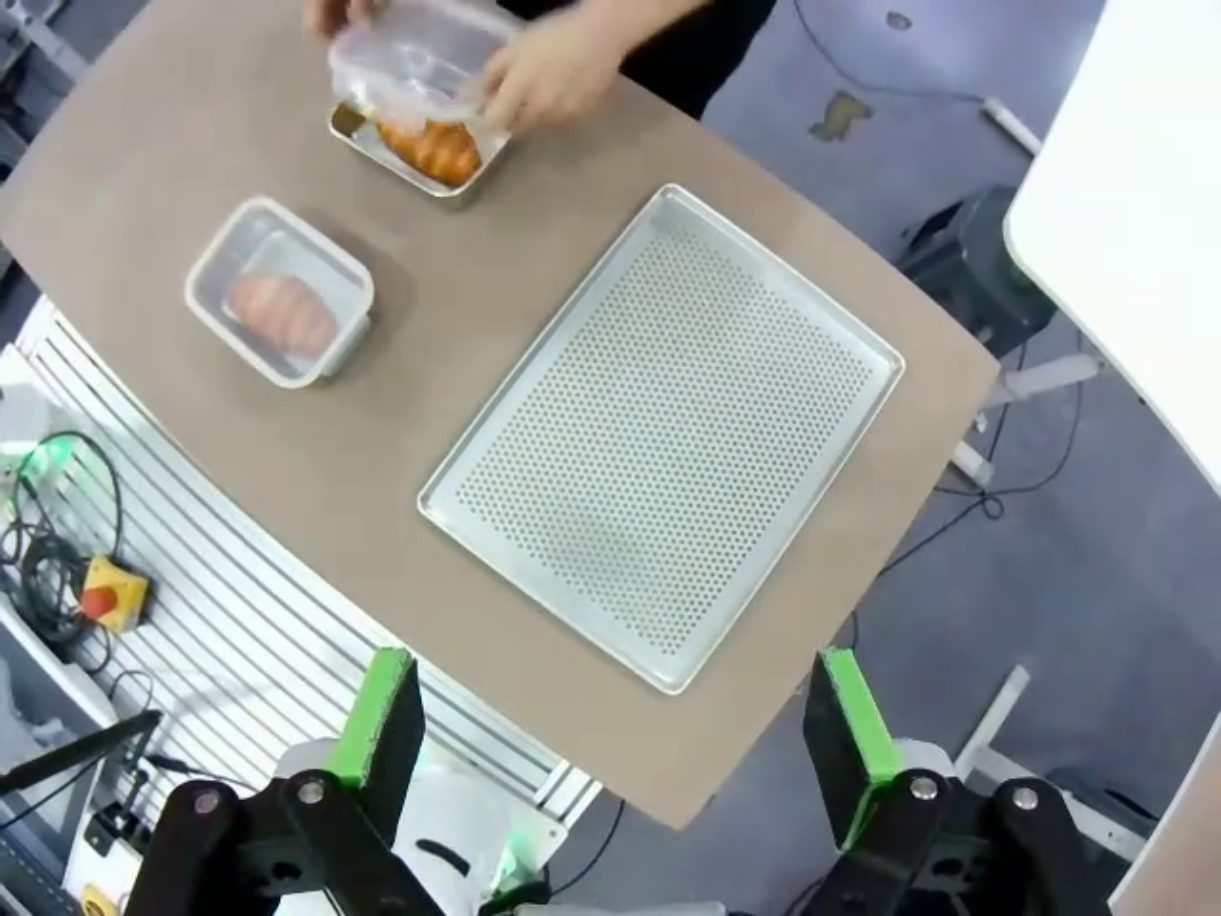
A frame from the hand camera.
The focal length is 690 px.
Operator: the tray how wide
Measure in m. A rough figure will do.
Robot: 0.31 m
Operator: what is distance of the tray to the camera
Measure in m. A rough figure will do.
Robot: 0.65 m
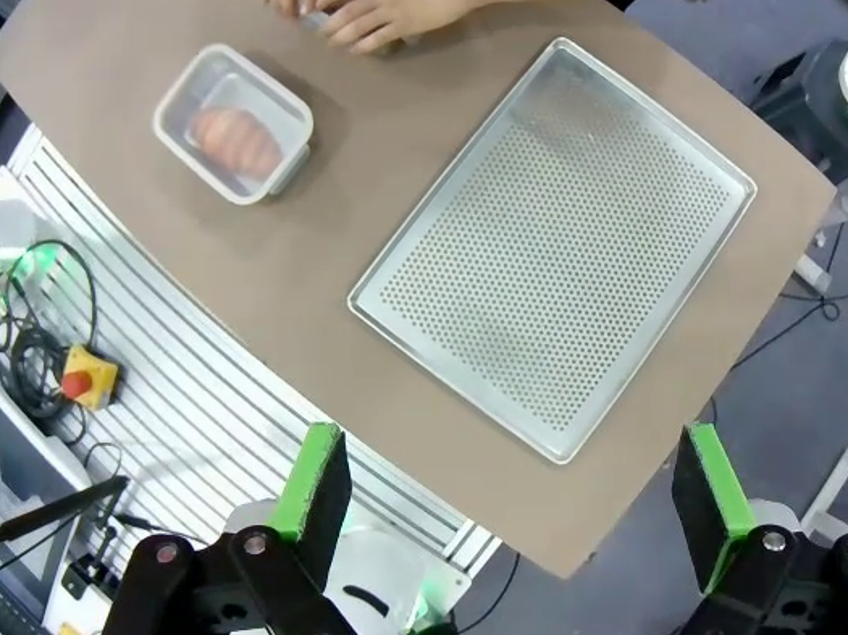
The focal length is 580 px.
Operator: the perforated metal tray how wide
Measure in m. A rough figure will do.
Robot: 0.31 m
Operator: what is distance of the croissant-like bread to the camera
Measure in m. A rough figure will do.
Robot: 0.60 m
